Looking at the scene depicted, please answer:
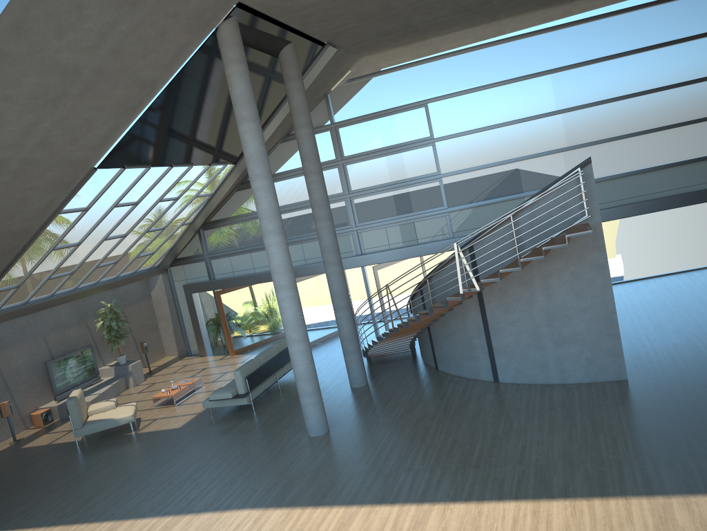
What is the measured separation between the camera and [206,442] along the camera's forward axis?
36.6 ft

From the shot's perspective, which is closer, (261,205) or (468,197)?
(261,205)

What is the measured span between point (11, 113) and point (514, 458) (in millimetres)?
8053

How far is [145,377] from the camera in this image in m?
17.6

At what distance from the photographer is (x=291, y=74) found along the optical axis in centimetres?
1183

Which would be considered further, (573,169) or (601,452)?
(573,169)

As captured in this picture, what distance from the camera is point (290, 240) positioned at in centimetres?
1685

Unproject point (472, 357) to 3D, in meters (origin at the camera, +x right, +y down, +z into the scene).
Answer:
(2.22, 1.72, 11.39)

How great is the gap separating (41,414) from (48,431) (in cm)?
68

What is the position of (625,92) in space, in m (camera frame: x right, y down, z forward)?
(6.40, -4.05, 14.39)

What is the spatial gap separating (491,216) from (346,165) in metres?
3.94

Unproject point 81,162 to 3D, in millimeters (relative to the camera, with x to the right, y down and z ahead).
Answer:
(-4601, -1748, 10368)

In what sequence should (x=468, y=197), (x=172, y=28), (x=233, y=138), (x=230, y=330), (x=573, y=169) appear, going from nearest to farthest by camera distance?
(x=172, y=28) < (x=573, y=169) < (x=233, y=138) < (x=468, y=197) < (x=230, y=330)

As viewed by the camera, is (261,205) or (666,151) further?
(666,151)

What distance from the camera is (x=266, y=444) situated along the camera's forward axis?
10.4 m

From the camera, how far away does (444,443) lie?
9003 millimetres

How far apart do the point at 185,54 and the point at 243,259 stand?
8594mm

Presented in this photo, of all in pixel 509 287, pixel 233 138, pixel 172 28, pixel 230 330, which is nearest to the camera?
pixel 172 28

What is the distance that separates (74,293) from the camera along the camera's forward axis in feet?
49.9

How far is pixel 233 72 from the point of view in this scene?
9694mm

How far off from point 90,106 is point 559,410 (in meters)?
8.42

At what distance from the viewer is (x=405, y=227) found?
51.8 feet

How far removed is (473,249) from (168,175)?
6.77 m
